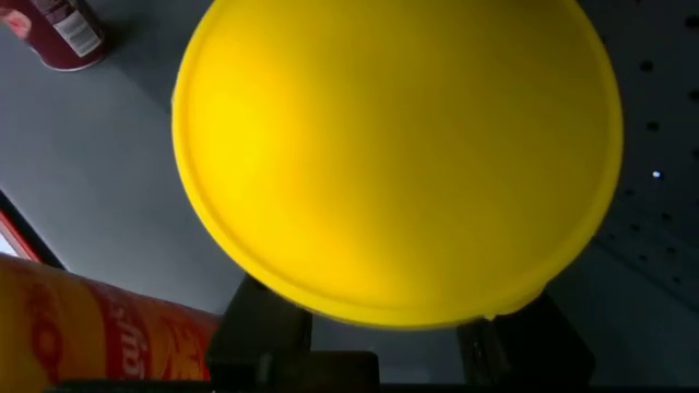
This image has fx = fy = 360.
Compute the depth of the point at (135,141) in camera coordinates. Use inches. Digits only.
12.0
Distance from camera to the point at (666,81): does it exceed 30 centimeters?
No
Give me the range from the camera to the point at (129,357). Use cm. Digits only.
9.6
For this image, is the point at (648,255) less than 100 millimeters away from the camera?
No
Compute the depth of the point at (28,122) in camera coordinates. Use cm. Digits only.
31.7
